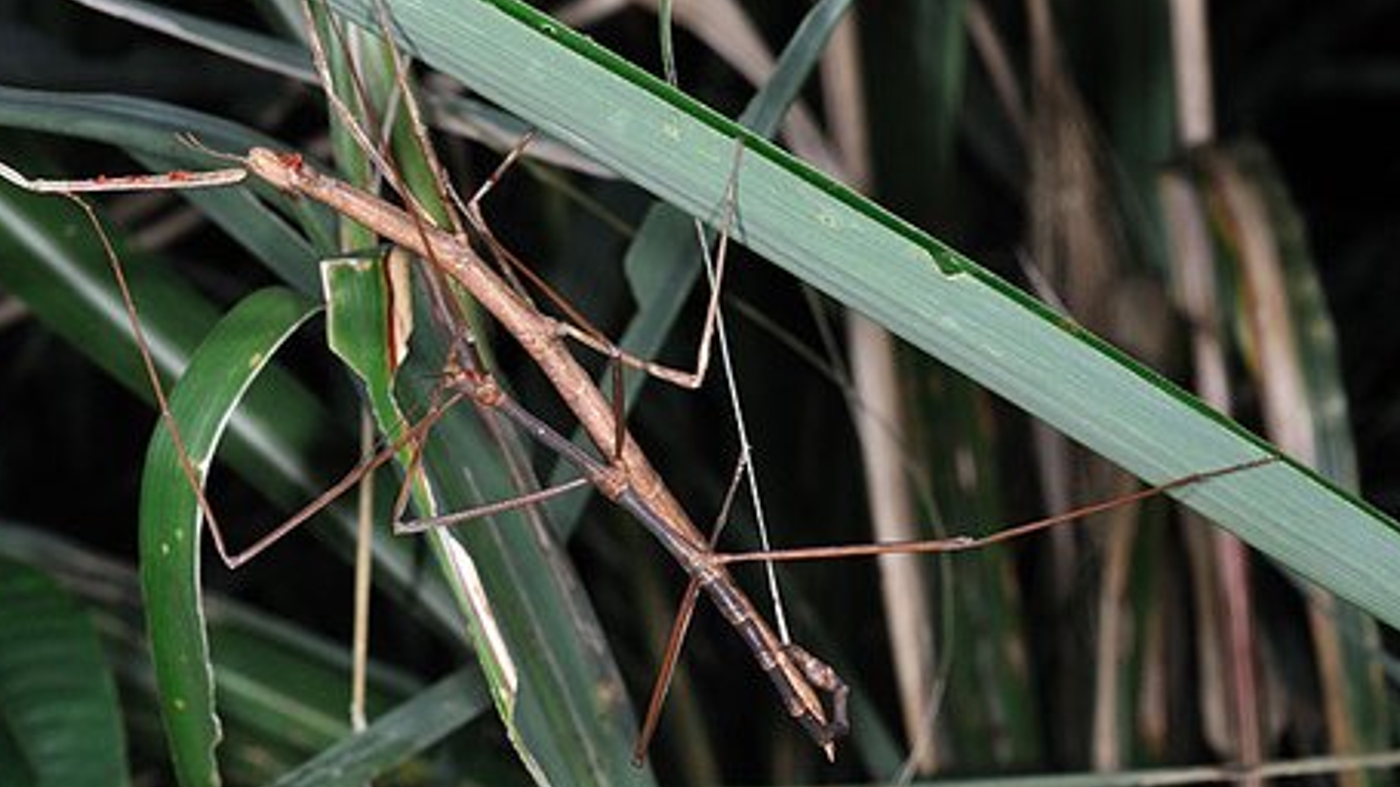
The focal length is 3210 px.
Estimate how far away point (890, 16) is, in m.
0.50
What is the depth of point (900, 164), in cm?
49.7
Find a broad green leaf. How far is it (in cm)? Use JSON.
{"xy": [183, 527], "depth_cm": 32.1}
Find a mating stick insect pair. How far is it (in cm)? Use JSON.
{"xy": [481, 388], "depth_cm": 34.0}
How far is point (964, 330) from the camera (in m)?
0.30
